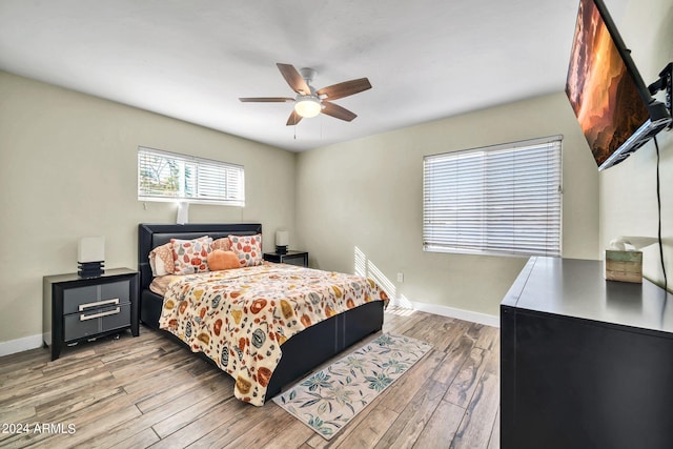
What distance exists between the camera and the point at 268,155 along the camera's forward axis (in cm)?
500

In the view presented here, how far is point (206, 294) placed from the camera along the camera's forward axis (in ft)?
8.33

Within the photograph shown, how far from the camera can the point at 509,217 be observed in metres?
3.24

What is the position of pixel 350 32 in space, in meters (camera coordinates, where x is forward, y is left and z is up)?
(2.03, -0.10, 1.41)

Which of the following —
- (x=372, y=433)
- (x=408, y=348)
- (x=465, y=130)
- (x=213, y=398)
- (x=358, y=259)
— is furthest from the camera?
(x=358, y=259)

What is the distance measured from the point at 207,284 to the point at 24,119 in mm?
2394

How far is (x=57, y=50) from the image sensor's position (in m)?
2.28

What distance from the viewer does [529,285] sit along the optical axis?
1.26m

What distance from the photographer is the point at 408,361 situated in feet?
8.35

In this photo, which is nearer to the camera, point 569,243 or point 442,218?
point 569,243

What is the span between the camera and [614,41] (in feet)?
3.35

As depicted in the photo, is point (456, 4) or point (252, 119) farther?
point (252, 119)

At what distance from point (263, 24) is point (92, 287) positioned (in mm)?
2913

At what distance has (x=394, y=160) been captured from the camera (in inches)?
164

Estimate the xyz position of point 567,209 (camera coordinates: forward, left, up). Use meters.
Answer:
(2.89, -2.40, 0.15)

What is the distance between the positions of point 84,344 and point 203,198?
2145 millimetres

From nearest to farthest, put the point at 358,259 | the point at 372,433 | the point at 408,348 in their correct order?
the point at 372,433 < the point at 408,348 < the point at 358,259

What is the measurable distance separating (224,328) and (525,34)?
127 inches

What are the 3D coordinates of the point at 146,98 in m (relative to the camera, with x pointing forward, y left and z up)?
(3.13, 2.15, 1.43)

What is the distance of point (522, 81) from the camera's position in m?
2.71

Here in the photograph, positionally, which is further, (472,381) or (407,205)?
(407,205)

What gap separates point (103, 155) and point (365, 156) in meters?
3.42

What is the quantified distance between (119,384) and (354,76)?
10.8 ft
